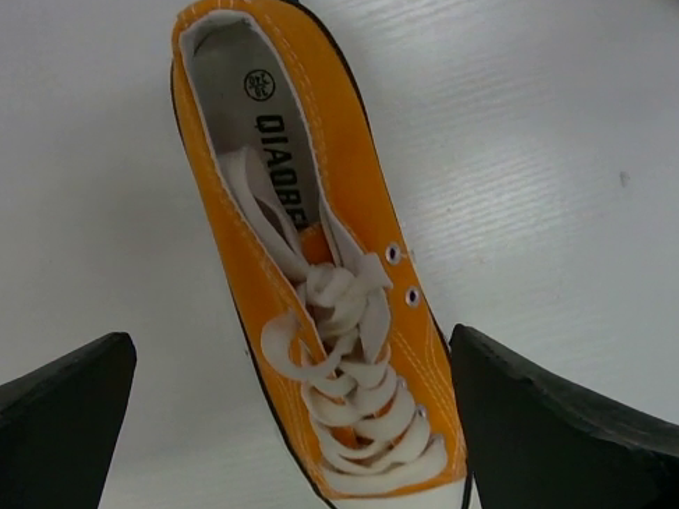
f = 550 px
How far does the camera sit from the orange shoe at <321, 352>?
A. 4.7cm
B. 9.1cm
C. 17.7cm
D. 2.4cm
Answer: C
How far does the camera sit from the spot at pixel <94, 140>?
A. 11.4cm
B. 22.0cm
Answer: B
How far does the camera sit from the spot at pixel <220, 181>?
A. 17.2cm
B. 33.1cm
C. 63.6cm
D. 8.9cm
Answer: A
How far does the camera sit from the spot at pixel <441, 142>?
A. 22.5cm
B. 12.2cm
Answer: A
